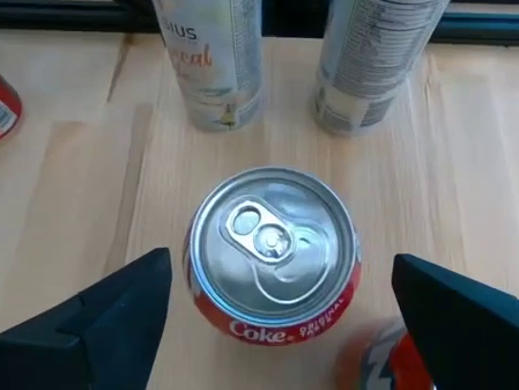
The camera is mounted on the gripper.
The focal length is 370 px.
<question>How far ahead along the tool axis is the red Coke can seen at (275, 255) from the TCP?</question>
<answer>approx. 13 millimeters</answer>
